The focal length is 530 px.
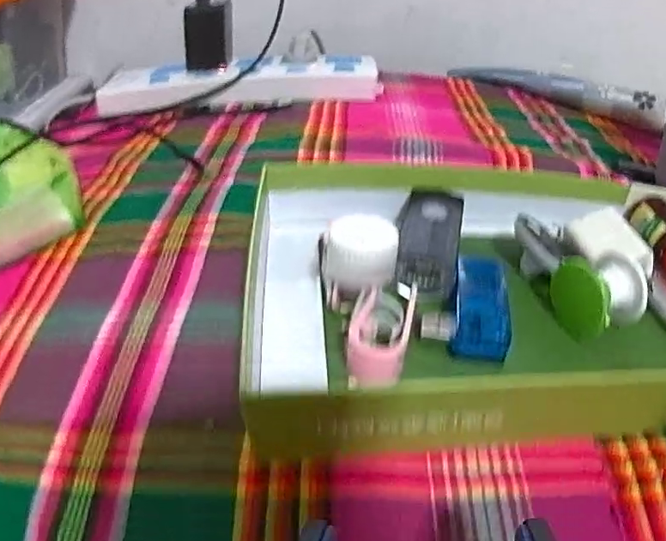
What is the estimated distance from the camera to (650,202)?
26.3cm

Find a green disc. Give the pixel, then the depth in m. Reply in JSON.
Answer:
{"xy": [578, 300], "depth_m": 0.205}

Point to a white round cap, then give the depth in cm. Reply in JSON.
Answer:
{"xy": [359, 249], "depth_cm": 19.5}

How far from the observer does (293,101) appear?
44.8 centimetres

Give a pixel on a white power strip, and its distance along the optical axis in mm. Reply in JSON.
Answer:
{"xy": [239, 81], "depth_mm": 437}

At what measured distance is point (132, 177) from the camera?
332 millimetres

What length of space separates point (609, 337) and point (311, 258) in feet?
0.464

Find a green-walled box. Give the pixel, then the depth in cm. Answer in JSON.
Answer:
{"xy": [499, 410], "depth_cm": 15.1}

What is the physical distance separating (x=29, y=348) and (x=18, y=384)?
0.021 metres

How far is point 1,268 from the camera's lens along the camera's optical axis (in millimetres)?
259

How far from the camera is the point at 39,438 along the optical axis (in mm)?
171

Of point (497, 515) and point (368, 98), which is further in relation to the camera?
point (368, 98)

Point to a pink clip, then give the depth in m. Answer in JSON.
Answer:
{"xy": [377, 343], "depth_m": 0.191}

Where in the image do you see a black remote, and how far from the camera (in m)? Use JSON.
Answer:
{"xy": [430, 236], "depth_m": 0.229}

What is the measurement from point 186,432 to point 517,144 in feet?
1.095

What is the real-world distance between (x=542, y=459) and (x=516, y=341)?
57 mm

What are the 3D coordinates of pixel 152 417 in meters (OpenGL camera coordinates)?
(-0.067, -0.049, -0.179)

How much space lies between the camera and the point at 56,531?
0.464ft

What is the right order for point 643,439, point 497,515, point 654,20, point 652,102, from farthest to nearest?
point 654,20, point 652,102, point 643,439, point 497,515

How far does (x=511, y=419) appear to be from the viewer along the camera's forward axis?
15.5cm

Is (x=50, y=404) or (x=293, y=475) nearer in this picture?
(x=293, y=475)

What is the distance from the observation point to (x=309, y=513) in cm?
14.9

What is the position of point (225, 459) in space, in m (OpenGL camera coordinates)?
(-0.037, -0.060, -0.164)
